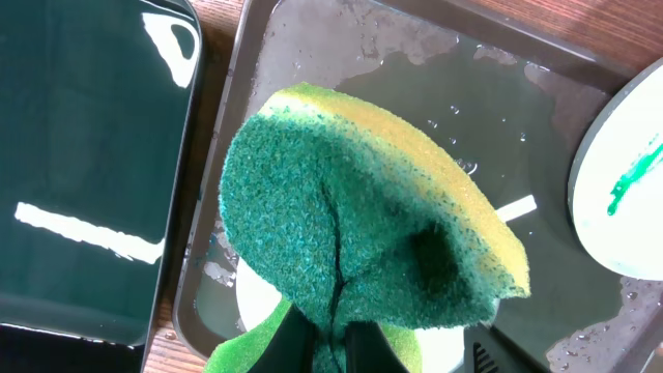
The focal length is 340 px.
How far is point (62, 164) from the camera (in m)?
0.22
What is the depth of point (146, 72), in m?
0.21
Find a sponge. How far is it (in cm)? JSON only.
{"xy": [365, 226], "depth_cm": 7.1}
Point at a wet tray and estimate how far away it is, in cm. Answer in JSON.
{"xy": [502, 91], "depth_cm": 22.5}
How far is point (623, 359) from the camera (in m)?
0.30
